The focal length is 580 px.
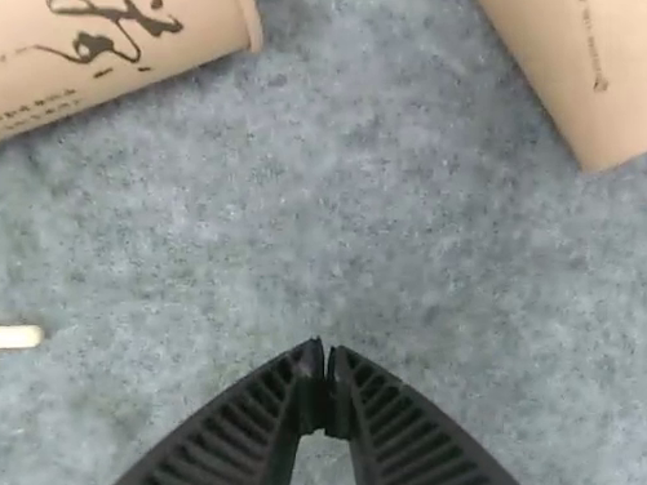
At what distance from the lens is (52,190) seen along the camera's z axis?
16.7 cm

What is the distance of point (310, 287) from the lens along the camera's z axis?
166mm

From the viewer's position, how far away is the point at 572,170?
18.1 cm

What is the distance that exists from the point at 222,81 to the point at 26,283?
3.08 inches

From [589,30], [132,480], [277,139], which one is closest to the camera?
[132,480]

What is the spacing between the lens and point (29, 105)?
0.136 metres

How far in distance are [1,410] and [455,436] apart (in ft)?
0.390

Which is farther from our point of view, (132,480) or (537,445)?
(537,445)

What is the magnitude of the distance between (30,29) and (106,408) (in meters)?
0.092

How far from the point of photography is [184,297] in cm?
16.3

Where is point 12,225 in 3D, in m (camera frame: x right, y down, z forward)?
(-0.084, -0.005, 0.163)

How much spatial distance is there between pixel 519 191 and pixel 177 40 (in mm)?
106

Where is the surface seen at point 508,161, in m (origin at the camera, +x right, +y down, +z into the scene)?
(0.057, -0.025, 0.180)

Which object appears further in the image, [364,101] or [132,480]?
[364,101]

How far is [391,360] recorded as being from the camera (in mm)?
164

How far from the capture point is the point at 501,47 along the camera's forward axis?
0.188m

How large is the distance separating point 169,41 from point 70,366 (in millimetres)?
87

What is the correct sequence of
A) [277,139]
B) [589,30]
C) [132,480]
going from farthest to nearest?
1. [277,139]
2. [589,30]
3. [132,480]

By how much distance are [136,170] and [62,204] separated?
21mm

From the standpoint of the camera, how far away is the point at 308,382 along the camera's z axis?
0.117m

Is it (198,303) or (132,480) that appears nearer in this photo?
(132,480)

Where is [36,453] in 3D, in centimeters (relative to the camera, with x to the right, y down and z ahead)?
(-7.3, 5.4, 15.1)

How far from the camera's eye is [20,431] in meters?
0.152
